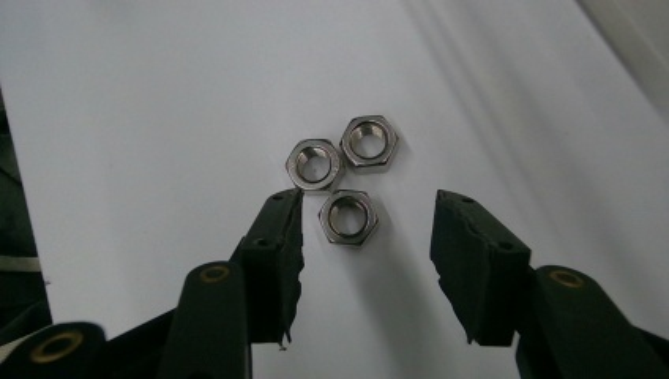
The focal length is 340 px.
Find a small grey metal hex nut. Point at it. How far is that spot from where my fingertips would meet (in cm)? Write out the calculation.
Where the fingertips would meet: pixel (361, 209), depth ≈ 11.2 cm
Small grey metal hex nut: pixel (310, 147), depth ≈ 14.3 cm
Forward = object depth - fingertip depth = 14.3 - 11.2 = 3.1 cm
Right of the fingertips ≈ -1.9 cm
Down from the fingertips ≈ -2.4 cm
Total distance = sqrt(forward^2 + right^2 + down^2) = sqrt(3.1^2 + (-1.9)^2 + (-2.4)^2) = 4.4 cm
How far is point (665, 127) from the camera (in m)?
0.130
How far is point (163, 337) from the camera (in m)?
0.064
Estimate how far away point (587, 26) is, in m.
0.142
